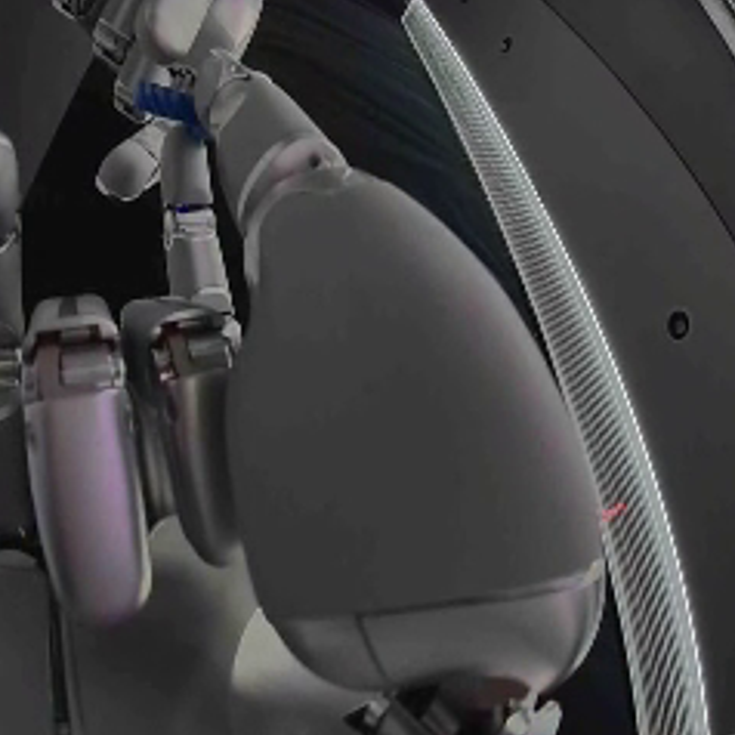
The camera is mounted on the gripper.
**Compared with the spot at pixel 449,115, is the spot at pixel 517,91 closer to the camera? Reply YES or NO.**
YES

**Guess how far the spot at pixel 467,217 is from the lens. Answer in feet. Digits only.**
5.4

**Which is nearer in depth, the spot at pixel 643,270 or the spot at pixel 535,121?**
spot at pixel 643,270

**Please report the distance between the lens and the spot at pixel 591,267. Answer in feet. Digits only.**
4.6

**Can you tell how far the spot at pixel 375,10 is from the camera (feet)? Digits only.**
7.3

